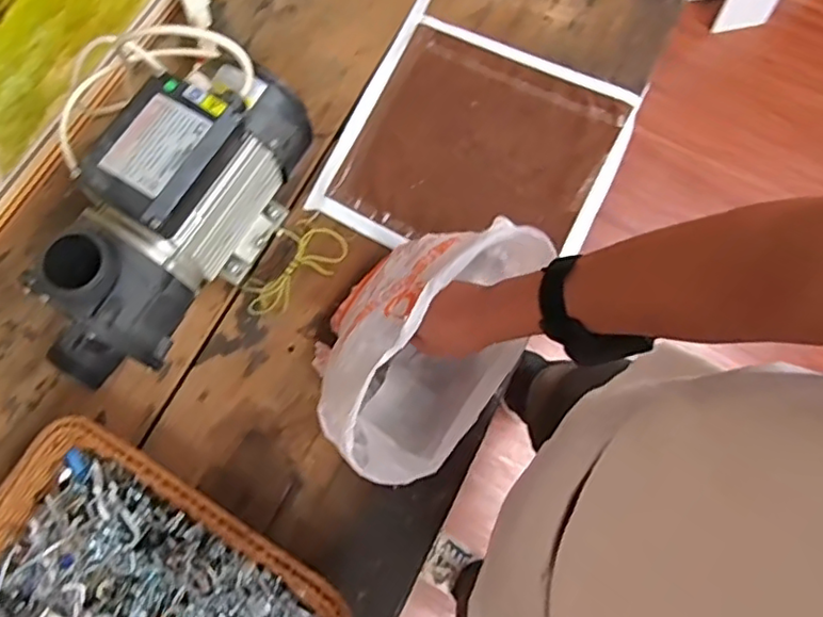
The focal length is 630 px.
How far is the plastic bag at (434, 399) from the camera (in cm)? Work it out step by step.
Endpoints: (536, 228), (358, 475)
Physical span ~ 29.2 cm
Span in pixels = sqrt((536 - 358)**2 + (475 - 228)**2) = 304 px
Distance = focal length * physical span / span in pixels = 630 * 29.2 / 304 = 60.5 cm
